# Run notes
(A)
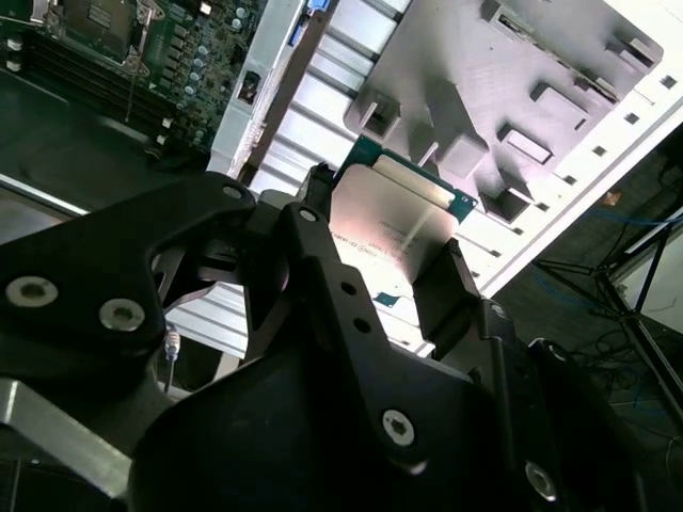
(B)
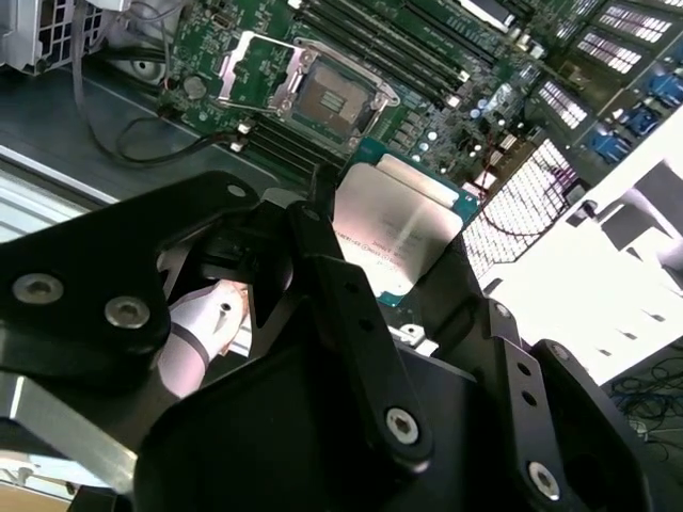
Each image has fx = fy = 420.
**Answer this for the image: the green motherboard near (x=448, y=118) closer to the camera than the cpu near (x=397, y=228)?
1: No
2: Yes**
1

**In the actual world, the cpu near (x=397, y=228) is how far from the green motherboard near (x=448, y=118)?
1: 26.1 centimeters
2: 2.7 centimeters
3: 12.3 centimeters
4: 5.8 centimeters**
1

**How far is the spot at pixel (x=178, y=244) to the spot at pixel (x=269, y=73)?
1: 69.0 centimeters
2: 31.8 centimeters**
2

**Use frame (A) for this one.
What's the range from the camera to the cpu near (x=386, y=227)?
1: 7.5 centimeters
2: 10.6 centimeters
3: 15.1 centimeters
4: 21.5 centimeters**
3

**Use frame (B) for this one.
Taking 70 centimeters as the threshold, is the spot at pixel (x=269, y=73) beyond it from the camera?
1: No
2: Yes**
1

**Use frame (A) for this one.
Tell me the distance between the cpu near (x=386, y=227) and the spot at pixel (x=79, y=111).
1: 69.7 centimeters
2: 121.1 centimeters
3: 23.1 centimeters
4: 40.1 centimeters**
4

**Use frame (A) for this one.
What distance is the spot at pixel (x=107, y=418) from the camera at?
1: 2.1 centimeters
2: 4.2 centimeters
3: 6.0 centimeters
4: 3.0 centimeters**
3

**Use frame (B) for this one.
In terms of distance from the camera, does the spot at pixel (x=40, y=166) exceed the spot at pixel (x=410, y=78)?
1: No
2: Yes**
1

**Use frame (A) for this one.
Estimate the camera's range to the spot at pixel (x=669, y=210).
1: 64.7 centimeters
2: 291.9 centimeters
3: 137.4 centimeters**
3

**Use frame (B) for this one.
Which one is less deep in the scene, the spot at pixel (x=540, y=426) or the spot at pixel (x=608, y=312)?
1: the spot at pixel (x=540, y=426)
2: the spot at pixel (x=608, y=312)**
1

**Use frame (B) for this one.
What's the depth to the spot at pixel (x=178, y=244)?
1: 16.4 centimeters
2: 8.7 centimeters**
2

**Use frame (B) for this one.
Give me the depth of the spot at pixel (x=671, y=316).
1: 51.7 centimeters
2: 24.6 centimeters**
1

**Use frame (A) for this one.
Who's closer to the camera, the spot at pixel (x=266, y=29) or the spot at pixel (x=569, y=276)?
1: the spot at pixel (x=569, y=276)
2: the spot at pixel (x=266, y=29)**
2

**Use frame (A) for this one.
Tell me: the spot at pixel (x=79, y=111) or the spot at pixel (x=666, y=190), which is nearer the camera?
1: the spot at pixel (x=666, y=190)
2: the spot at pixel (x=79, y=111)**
2

